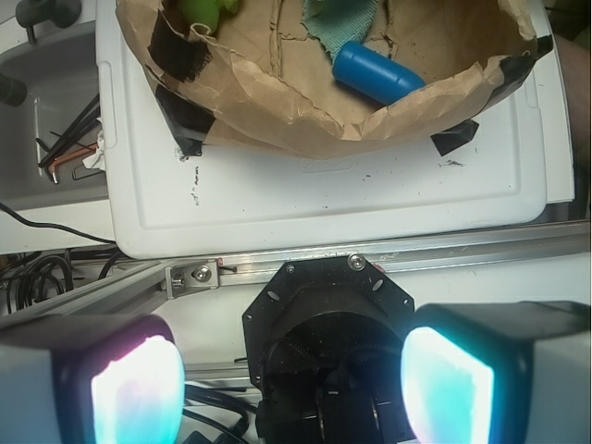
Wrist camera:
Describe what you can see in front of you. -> An open brown paper bag, held with black tape, sits on a white plastic surface and has a blue cylinder, a teal cloth and something bright green inside. To the left is a grey tray with a few thin tools, and metal rails, black cables and a black mount are nearer to me. My two gripper fingers glow at the bottom corners of the view.
what is distance of the point near (323, 193) to the camera
In m, please. A rough figure will do. -> 0.29
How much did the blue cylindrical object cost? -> I can't tell what it cost just from looking at it.
what is distance between the point near (323, 193) and the aluminium rail near (370, 253)
In m, please. A rough figure will do. -> 0.07
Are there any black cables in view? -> Yes, there are black cables at the left and near the bottom.
